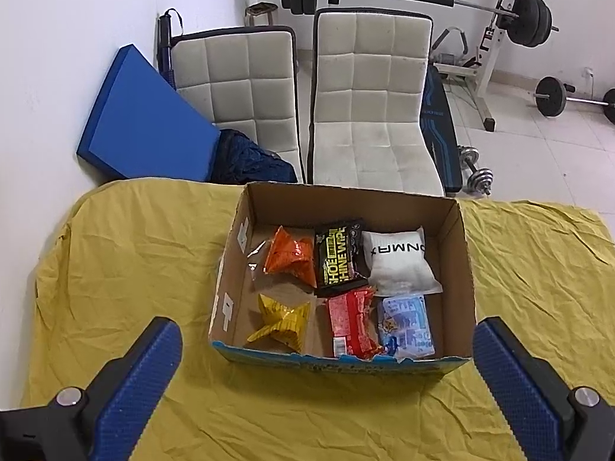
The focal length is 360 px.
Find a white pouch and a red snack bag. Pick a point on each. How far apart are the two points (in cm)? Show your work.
White pouch: pixel (399, 266), depth ≈ 53.3 cm
Red snack bag: pixel (291, 256), depth ≈ 54.4 cm
Gap in the image plane ≈ 16.4 cm
Depth gap = 54.4 − 53.3 = 1.1 cm
Straight-line distance = √(gap in the image plane² + depth gap²) = √(16.4² + 1.1²) = 16.4 cm
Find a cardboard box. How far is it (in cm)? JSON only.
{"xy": [268, 205], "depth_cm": 59.2}
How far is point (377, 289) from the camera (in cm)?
53.7
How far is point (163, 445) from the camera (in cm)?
39.8
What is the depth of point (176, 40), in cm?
91.1
